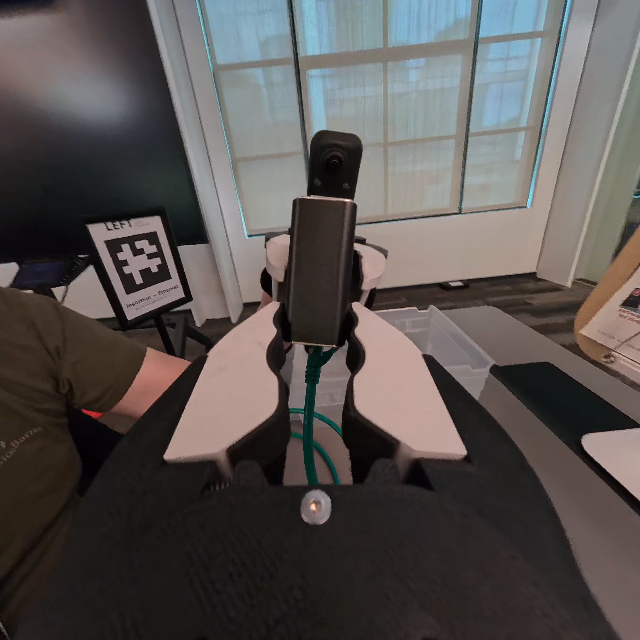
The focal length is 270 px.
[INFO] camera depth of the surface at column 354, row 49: 2277 mm
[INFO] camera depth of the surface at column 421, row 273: 2996 mm
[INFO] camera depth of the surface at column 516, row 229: 2856 mm
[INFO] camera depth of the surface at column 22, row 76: 1058 mm
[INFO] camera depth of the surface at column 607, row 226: 2566 mm
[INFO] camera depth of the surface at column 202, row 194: 2295 mm
